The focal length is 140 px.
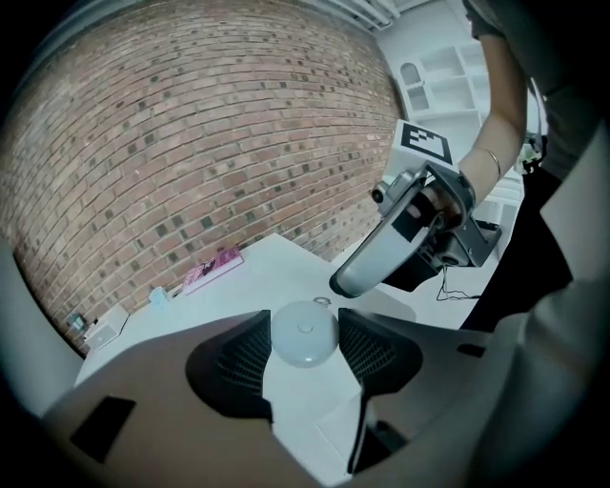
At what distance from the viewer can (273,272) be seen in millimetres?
387

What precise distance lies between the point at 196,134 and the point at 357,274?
71.1 centimetres

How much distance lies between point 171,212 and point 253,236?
14.24 inches

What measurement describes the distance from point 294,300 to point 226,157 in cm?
59.6

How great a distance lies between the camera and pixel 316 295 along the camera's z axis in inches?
10.62

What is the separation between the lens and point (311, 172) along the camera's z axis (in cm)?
73.3

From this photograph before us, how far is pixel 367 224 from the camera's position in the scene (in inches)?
44.13

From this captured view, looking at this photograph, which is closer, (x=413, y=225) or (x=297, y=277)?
(x=413, y=225)

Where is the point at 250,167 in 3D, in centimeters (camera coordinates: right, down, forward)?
(-23.3, -32.3, 56.5)

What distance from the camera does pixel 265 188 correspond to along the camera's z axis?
62.5 cm

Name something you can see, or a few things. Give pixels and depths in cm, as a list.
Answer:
- round tape measure [303,335]: 8.8 cm

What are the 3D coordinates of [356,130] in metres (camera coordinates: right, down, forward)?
(0.378, -0.793, 0.839)

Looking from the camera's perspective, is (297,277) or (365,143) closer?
(297,277)

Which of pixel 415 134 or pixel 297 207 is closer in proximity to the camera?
pixel 415 134

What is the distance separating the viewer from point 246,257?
1.686 feet

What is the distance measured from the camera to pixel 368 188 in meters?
1.03

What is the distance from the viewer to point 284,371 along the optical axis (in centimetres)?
16.1

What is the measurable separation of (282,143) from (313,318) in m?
0.74
